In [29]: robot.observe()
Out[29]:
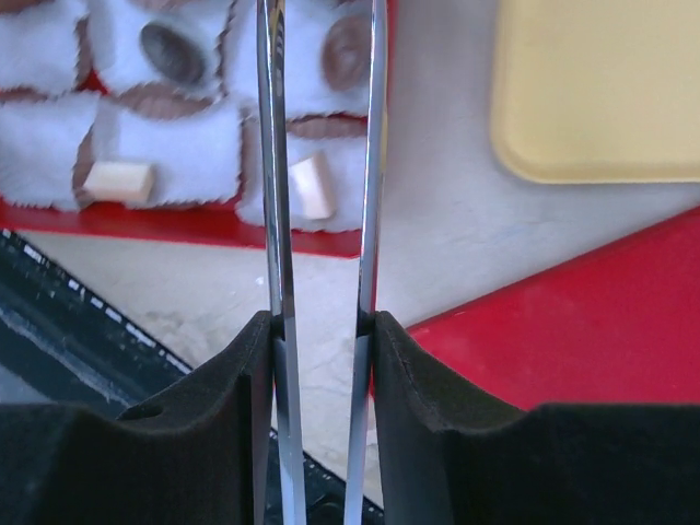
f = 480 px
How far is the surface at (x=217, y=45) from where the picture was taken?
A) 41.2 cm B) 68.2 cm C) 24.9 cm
C) 24.9 cm
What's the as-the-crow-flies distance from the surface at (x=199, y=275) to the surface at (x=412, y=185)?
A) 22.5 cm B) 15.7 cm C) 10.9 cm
B) 15.7 cm
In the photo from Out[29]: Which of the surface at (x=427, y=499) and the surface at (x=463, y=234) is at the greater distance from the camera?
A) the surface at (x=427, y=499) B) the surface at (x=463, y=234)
B) the surface at (x=463, y=234)
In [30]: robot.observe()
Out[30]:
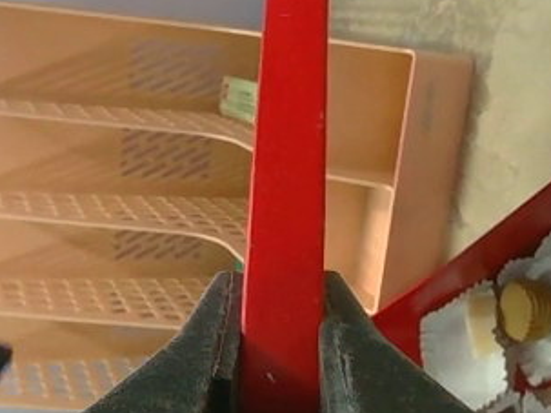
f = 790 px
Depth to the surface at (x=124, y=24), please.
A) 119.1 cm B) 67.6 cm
B) 67.6 cm
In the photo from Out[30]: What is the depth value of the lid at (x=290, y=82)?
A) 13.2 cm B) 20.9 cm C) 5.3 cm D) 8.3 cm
A) 13.2 cm
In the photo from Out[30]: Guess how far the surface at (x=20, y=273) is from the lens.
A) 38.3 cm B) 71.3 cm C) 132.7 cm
B) 71.3 cm
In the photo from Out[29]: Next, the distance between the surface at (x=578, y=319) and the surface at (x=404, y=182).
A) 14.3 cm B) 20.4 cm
A) 14.3 cm
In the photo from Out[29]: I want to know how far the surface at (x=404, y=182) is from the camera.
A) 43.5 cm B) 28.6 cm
B) 28.6 cm
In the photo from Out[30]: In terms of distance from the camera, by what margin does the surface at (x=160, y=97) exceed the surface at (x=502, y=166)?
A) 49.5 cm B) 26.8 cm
B) 26.8 cm
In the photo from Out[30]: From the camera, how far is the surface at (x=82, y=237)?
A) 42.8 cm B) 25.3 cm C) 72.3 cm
C) 72.3 cm
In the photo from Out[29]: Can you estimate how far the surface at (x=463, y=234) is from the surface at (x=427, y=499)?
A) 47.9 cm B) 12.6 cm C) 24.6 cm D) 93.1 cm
C) 24.6 cm
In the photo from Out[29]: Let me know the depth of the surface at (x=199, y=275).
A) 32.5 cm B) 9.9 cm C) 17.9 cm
A) 32.5 cm
